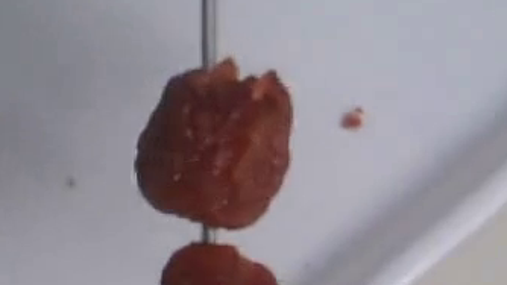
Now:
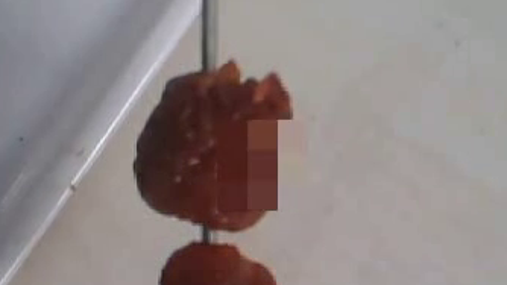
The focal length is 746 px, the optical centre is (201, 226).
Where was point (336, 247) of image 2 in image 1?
out of view
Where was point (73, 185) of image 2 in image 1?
out of view
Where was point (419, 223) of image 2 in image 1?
out of view
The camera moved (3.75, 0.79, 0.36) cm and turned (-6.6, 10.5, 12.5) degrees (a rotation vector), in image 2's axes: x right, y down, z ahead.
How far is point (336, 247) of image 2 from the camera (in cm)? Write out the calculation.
Same point in image 1: out of view, so can't triangulate
Depth by eye ≈ 17.6 cm
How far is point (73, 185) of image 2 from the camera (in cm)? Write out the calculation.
Same point in image 1: out of view, so can't triangulate
Depth by eye ≈ 18.0 cm
